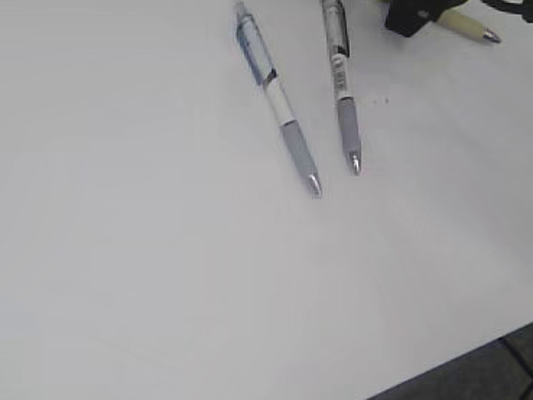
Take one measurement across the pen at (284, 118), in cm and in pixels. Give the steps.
Actual size ≈ 14.6 cm
Edges: (235, 6), (318, 195)
Apparent size = √((318 − 235)² + (195 − 6)²) = 206 px
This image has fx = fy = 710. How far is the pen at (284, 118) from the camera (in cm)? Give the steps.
Distance = focal length × actual size ÷ apparent size = 710 × 14.6 ÷ 206 = 50.3 cm
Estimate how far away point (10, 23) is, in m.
0.457
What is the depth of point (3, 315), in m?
0.413
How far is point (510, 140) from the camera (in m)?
0.520
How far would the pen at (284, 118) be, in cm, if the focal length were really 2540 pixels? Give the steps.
Distance = focal length × actual size ÷ apparent size = 2540 × 14.6 ÷ 206 = 180.0 cm
